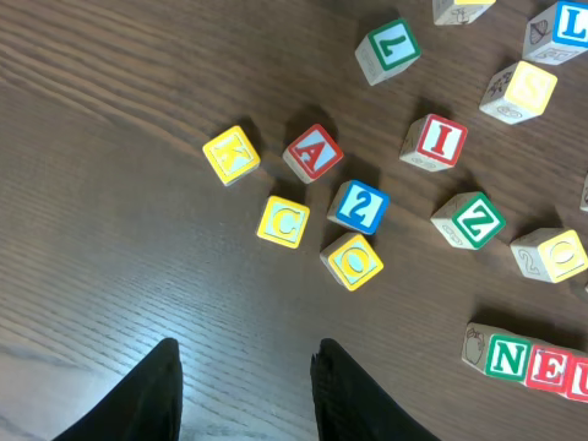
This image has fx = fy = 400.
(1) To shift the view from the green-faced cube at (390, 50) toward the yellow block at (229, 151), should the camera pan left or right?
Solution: left
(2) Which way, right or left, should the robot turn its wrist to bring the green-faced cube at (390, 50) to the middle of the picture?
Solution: right
